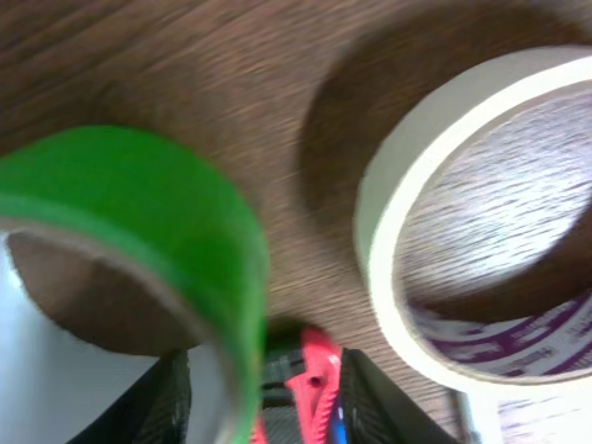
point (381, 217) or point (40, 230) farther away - point (381, 217)
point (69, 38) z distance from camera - 3.8 in
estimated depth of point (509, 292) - 5.2 in
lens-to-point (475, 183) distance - 4.5 in
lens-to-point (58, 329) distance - 5.2 in
